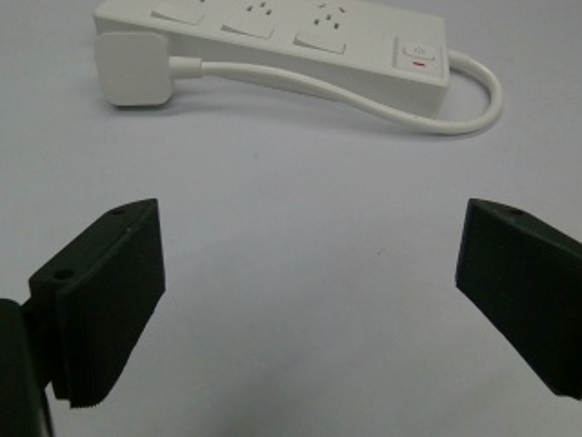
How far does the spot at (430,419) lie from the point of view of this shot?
I'd estimate 134 millimetres.
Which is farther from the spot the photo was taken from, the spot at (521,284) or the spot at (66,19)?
The spot at (66,19), I'd say.
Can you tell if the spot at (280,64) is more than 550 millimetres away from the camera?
no
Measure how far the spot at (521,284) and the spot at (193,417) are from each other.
104 millimetres or so.
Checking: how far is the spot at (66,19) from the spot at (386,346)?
My estimate is 295 millimetres.
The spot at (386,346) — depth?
It's 148 millimetres away.
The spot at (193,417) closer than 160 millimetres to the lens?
yes
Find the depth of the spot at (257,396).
133 millimetres or so.
